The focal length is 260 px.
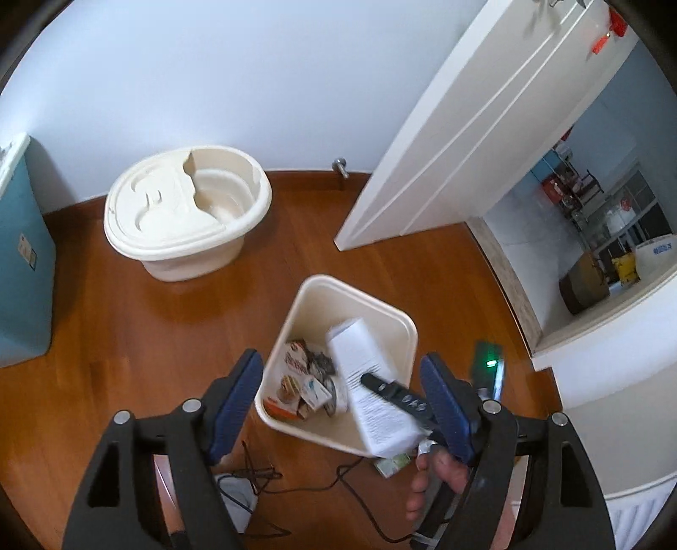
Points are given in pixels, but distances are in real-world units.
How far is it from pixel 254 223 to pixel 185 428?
459 mm

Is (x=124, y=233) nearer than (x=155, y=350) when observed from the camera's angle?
Yes

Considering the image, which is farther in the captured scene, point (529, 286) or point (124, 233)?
point (529, 286)

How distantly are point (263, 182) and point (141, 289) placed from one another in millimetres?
391

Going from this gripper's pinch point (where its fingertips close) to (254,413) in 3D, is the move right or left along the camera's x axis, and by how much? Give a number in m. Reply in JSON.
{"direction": "left", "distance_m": 0.176}

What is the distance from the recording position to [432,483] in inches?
6.42

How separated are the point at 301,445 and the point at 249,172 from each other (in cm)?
63.1

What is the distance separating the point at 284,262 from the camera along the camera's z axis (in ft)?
2.245

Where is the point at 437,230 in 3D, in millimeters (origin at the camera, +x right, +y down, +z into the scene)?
(426, -234, 1026)

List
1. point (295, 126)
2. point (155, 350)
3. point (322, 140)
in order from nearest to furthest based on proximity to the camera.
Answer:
point (155, 350) < point (295, 126) < point (322, 140)

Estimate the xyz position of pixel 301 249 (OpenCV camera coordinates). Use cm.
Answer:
(-10.1, -10.4, 72.6)

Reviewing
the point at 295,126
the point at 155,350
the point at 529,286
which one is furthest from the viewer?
the point at 529,286

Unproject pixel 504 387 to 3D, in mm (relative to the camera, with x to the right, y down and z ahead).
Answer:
(626, 378, 766)

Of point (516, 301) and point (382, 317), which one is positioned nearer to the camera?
point (382, 317)

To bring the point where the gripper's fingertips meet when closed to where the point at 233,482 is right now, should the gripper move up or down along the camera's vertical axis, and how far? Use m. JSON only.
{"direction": "down", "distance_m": 0.344}

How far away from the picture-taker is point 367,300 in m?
0.413

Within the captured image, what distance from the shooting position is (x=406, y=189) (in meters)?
0.617

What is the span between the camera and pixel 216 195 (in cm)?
59.9

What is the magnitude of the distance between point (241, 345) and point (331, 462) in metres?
0.335

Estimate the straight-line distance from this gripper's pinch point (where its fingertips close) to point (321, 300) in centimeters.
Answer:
29.9

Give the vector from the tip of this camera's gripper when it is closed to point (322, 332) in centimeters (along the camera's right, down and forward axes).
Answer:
(-3.0, 5.9, 38.9)

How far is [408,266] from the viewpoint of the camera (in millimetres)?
852

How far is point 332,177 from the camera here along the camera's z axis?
0.830 m

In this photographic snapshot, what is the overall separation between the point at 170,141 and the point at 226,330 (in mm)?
485

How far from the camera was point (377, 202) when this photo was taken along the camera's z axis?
62.5 centimetres

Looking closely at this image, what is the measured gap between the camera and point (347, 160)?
0.804 meters

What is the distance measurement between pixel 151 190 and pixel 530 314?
1546 mm
